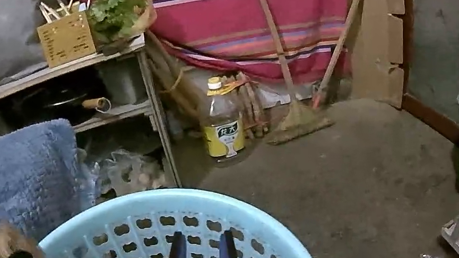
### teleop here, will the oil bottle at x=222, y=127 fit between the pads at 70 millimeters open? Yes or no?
No.

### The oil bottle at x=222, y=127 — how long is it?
325 millimeters.

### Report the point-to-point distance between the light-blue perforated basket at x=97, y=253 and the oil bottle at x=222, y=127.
863 millimeters.

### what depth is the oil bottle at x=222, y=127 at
1089 millimeters.

